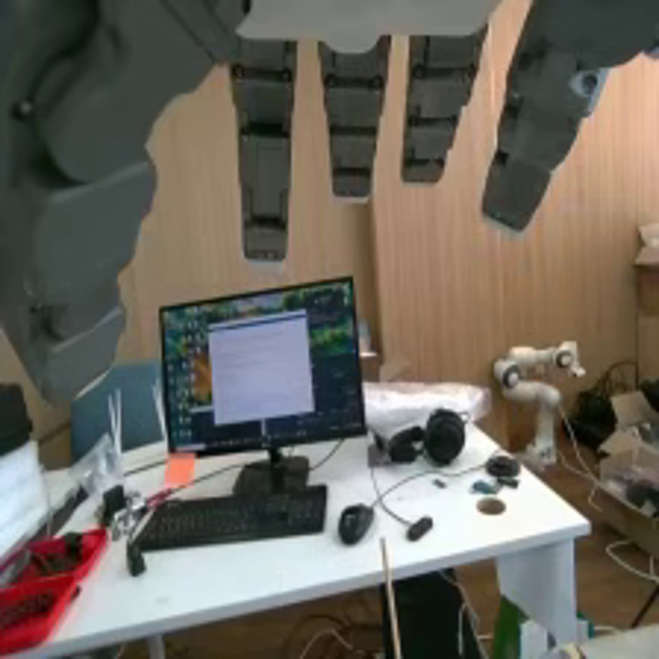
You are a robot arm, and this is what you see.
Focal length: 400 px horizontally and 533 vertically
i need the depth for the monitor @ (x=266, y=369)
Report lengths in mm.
~1078 mm
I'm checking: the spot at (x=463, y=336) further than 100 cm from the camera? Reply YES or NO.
YES
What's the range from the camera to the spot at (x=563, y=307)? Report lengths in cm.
~287.3 cm
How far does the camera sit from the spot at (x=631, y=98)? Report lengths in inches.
~111.7 in
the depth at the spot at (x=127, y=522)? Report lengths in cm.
~99.7 cm
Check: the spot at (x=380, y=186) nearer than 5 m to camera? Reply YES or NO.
YES
